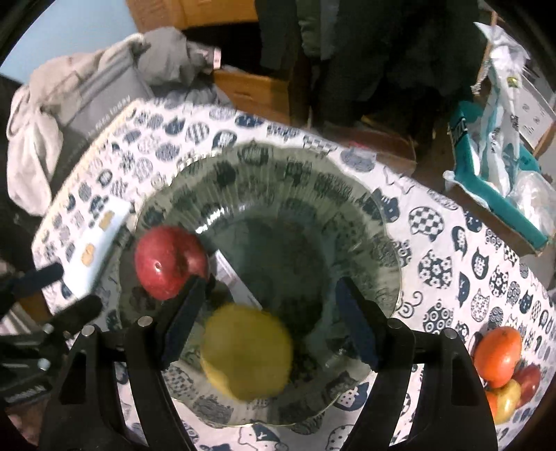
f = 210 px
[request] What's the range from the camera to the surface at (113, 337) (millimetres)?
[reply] Around 61 mm.
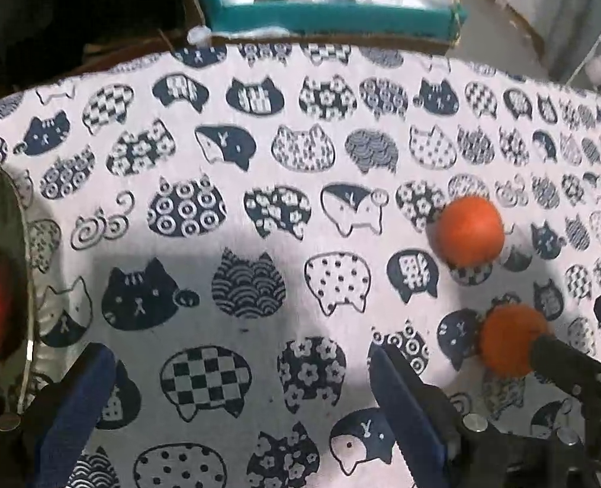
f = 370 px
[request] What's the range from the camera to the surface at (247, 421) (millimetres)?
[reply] Around 146 mm.
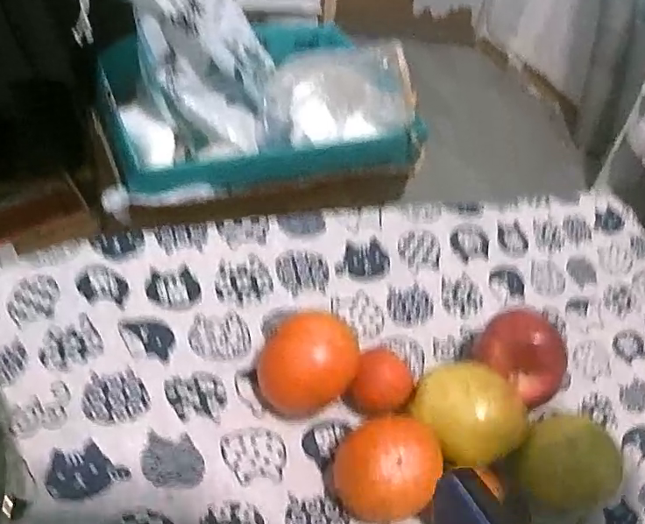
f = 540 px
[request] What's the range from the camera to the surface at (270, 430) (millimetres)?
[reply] Around 320 mm.
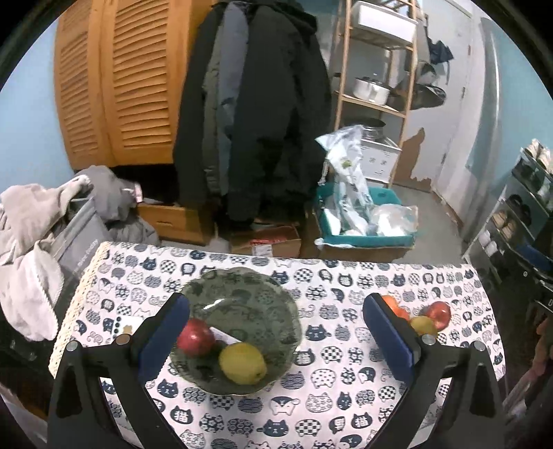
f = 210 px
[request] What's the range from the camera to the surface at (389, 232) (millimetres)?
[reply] Around 630 mm.
